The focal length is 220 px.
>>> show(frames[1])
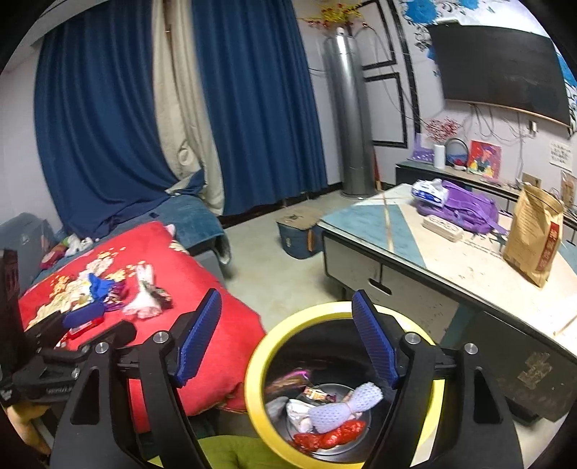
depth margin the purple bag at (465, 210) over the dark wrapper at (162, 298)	0.338 metres.
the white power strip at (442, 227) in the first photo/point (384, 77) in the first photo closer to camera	The white power strip at (442, 227) in the first photo.
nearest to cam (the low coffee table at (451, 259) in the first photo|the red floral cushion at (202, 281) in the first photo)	The red floral cushion.
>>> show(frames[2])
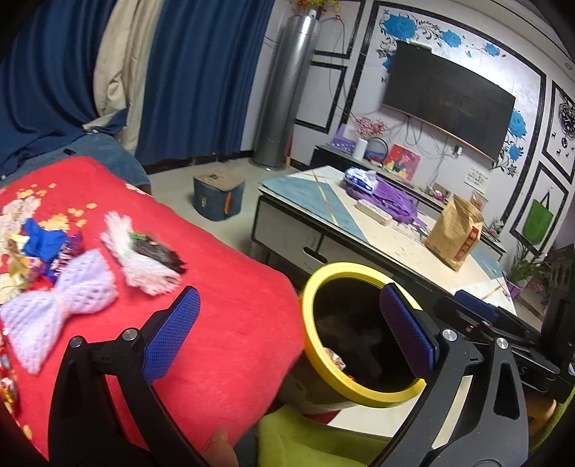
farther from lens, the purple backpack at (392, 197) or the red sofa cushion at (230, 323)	The purple backpack.
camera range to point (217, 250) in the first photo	1.167 metres.
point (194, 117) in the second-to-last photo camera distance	1.455 metres.
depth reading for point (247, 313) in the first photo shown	0.318 metres.
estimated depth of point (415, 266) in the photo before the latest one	0.533 metres.
